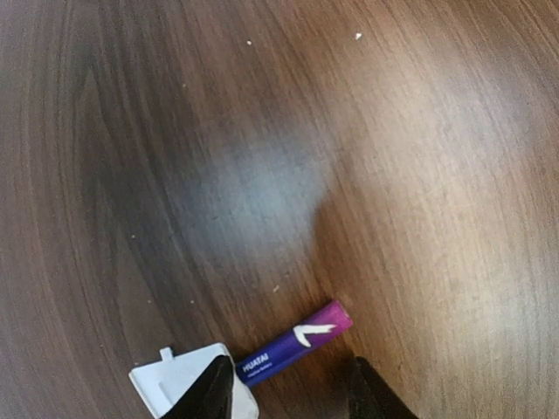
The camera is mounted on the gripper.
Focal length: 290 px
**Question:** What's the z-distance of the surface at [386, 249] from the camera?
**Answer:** Roughly 9.4 cm from the viewpoint.

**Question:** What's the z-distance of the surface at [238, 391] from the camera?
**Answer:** Roughly 9.6 cm from the viewpoint.

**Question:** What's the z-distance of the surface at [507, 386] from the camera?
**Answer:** Roughly 8.7 cm from the viewpoint.

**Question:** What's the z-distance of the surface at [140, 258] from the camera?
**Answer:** Roughly 10.3 cm from the viewpoint.

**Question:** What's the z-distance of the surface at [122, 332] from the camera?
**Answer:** Roughly 10.4 cm from the viewpoint.

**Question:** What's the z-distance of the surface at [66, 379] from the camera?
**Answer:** Roughly 10.8 cm from the viewpoint.

